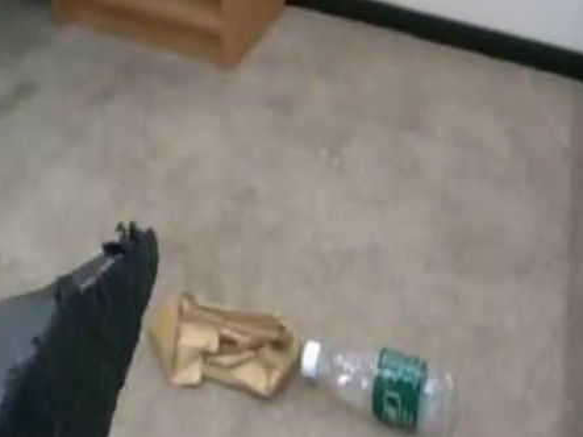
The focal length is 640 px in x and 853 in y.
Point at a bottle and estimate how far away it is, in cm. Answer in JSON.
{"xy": [387, 382], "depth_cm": 71.8}
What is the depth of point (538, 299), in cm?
92.5
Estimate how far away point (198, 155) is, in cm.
106.7
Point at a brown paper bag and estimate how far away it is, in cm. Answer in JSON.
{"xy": [242, 349], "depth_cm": 75.6}
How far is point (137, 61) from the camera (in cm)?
126.3
